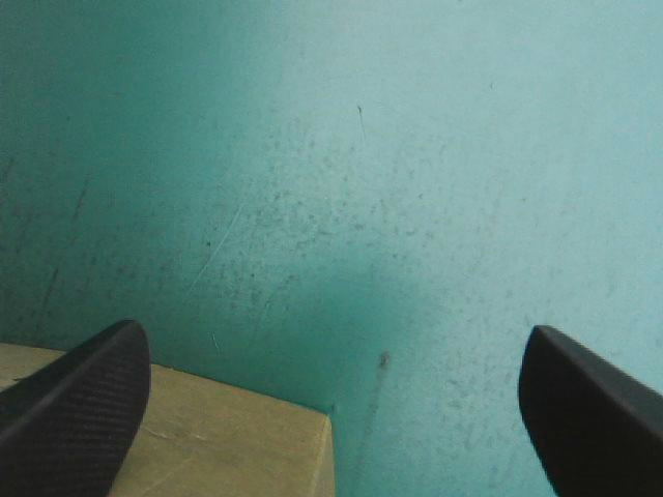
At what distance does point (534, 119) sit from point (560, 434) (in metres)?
0.227

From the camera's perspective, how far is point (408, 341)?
0.285m

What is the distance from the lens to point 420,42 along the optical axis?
30.0cm

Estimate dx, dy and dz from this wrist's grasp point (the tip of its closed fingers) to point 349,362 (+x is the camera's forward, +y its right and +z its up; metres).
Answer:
(0.163, 0.009, -0.045)

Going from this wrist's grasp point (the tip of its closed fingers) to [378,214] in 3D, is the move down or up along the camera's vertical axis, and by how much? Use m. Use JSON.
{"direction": "up", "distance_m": 0.038}

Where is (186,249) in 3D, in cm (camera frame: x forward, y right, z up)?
(29.5, -8.2, -1.4)

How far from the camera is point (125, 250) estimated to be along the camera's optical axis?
0.973 feet

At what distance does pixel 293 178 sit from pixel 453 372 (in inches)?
5.53

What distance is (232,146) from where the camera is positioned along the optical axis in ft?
0.982

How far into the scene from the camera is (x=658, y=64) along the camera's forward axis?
0.296 metres

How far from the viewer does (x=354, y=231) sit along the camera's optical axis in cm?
29.2

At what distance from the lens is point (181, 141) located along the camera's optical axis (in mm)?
301

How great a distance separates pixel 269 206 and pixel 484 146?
128 millimetres

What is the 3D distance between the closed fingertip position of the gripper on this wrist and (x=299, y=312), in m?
0.169

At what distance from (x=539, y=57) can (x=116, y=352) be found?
0.281 metres

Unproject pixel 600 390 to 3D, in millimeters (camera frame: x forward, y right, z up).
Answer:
(91, 48, -29)

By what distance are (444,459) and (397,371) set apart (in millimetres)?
52

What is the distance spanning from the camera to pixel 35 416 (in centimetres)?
7.9

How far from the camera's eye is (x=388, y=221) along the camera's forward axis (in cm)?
29.2

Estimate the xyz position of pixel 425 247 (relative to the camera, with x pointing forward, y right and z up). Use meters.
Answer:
(0.289, 0.054, -0.013)

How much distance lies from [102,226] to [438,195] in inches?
7.67

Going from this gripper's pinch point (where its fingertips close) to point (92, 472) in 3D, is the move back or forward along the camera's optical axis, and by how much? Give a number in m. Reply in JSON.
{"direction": "back", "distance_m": 0.025}
